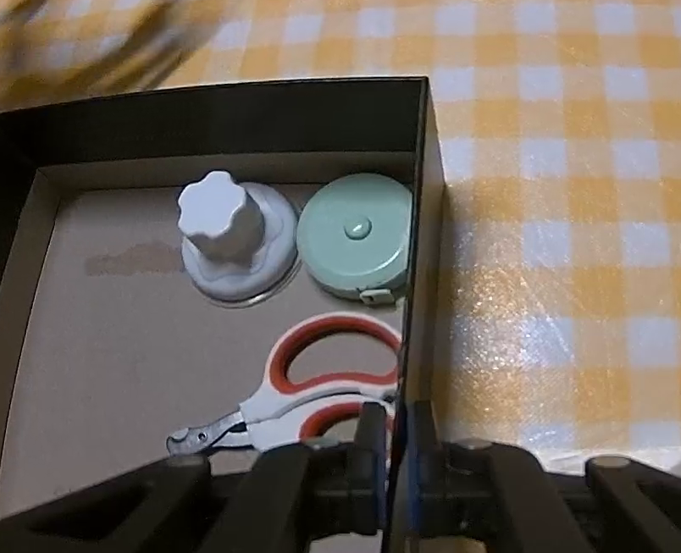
- What's the distance to the surface at <342, 35> from the camera position? Round it.
- 12 inches
- How far away does the surface at <459, 399> sit from the point where this was shot? Round it.
- 9 inches
- please estimate depth for the surface at <229, 439>
Round it.
- 9 inches
